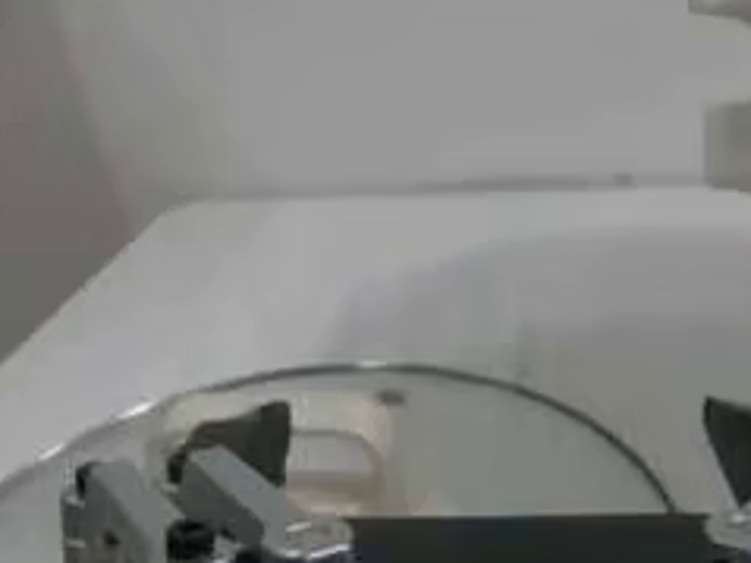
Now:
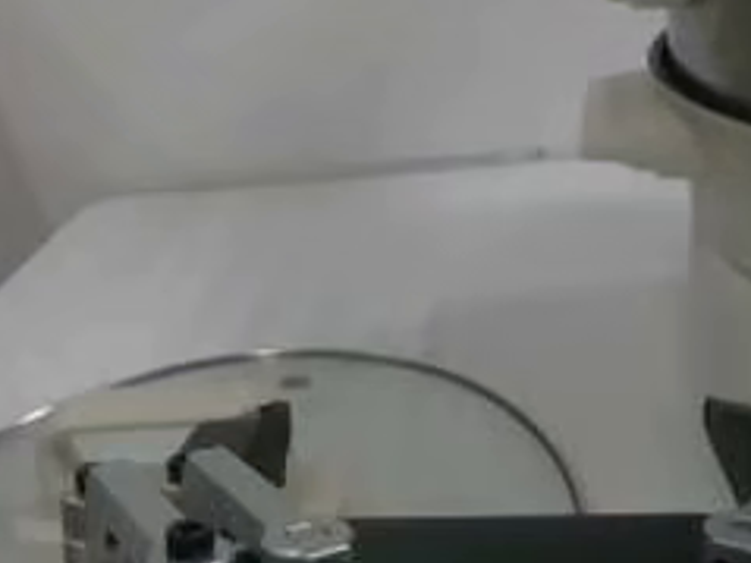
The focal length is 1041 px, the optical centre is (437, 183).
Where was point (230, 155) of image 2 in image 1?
[315, 164]
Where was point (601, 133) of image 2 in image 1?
[724, 161]
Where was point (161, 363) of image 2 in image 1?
[250, 369]
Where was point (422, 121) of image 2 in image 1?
[509, 137]
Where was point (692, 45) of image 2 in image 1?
out of view
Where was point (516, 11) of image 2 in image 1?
[610, 30]
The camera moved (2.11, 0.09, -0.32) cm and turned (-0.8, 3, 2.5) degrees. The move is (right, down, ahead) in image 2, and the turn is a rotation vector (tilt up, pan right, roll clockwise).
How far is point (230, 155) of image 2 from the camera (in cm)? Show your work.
Match in image 1: (315, 164)
Lens distortion: small
Without the rotation = (315, 164) rotated by (0.8, -3, -2.5) degrees = (258, 156)
Disparity in x = 258 − 230 = 28 px
Pixels from centre = 258 − 437 = -179 px
Depth = (focal length × move right − pixels from centre × move ahead) ÷ disparity = (1041 × 2.11 − (-179) × (-0.32)) ÷ 28 = (2196.51 − 57.28) ÷ 28 = 2139.23 ÷ 28 = 76.4 cm
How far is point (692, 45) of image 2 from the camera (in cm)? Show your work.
Match in image 1: out of view, so can't triangulate
Depth by eye ≈ 34.1 cm
